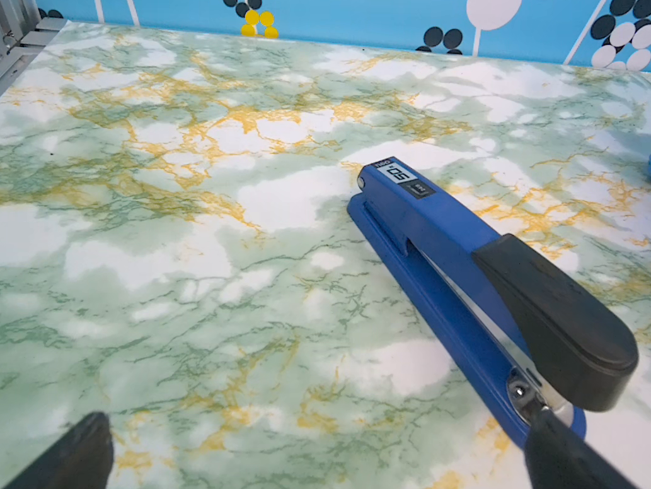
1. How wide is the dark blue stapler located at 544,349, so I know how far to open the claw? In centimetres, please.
6.0
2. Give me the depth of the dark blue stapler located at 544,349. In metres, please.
0.160
